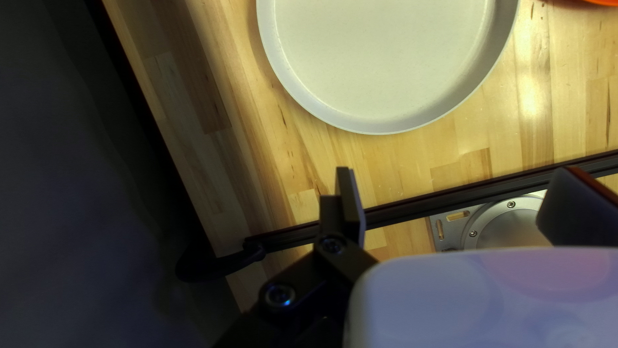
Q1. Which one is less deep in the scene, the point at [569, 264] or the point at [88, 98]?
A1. the point at [569, 264]

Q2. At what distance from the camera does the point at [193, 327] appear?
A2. about 50.1 cm

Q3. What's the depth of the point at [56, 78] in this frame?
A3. about 40.1 cm

